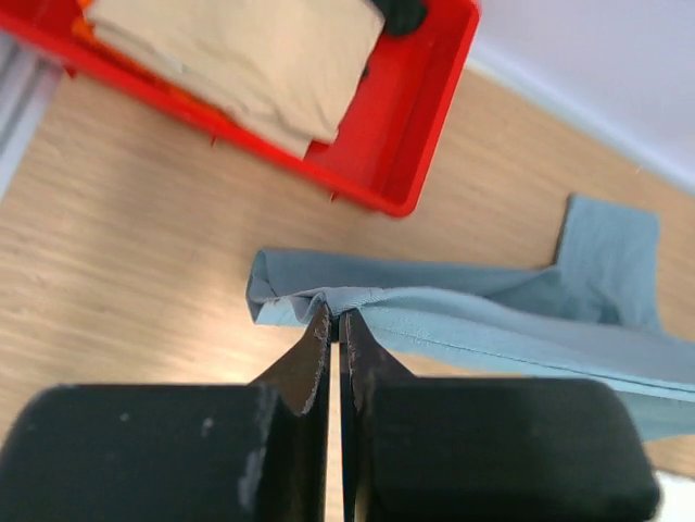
(1) How far away from the viewer does the spot at pixel (351, 222) sit in inches? Return JSON.
Solution: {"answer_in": 20.2}
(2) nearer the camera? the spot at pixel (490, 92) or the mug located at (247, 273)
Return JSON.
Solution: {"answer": null}
(3) Point to the tan t-shirt. Return JSON.
Solution: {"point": [251, 56]}
(4) How much distance separates the camera from the spot at pixel (241, 315) in inches? Return JSON.
Solution: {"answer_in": 18.2}
